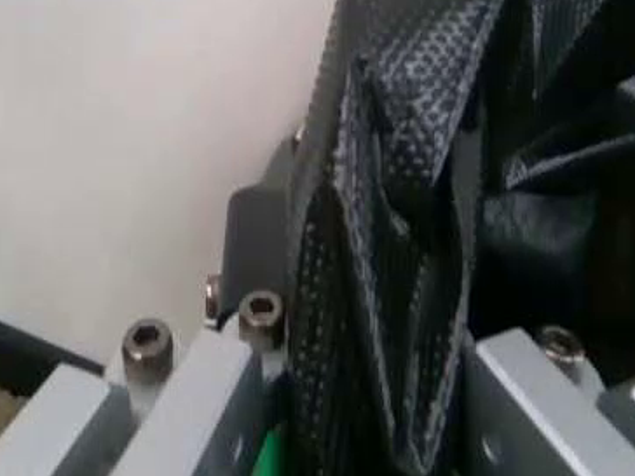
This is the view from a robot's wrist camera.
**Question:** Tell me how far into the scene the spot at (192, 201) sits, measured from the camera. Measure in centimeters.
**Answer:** 36.1 cm

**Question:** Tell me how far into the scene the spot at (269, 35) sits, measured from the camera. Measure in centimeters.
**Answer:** 30.7 cm

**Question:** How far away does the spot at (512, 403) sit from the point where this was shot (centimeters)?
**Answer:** 8.2 cm

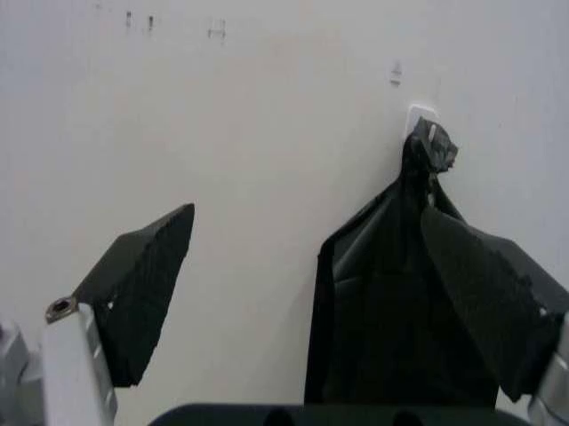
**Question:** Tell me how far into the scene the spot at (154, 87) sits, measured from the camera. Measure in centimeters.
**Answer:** 42.4 cm

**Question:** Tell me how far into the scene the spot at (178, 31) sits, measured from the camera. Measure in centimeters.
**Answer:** 42.1 cm

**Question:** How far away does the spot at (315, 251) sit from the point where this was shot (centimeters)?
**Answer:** 47.0 cm

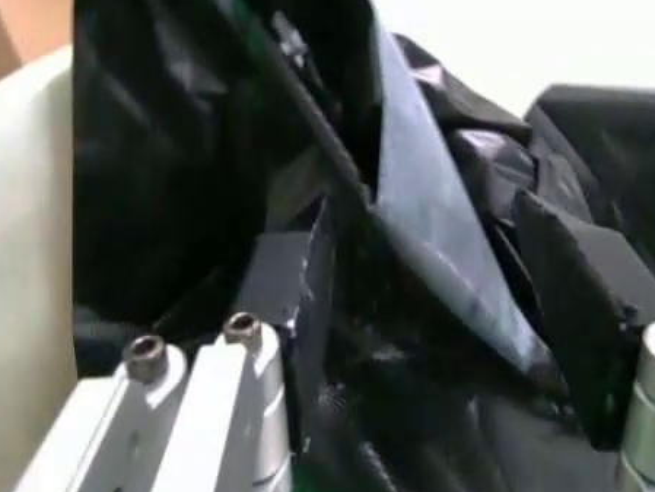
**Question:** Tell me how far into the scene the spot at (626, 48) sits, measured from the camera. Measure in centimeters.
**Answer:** 38.9 cm

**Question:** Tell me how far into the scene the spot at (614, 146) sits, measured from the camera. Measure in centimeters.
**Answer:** 35.9 cm

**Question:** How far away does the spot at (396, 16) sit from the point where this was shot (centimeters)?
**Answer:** 53.1 cm

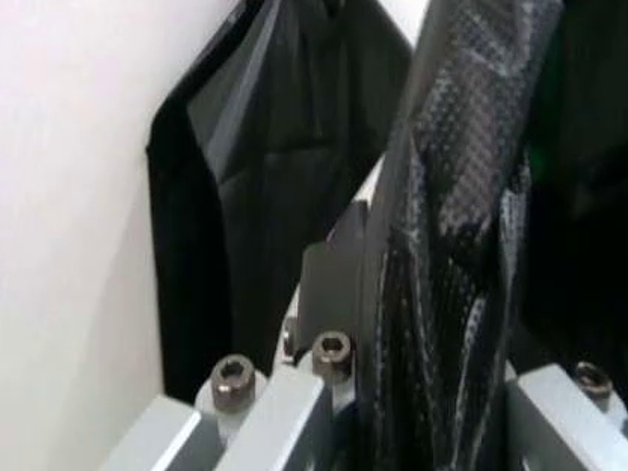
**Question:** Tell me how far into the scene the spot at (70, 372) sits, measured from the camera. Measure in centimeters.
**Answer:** 31.4 cm

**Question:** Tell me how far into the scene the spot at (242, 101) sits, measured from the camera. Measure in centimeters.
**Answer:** 31.8 cm

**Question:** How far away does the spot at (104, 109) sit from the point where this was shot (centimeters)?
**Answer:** 31.2 cm

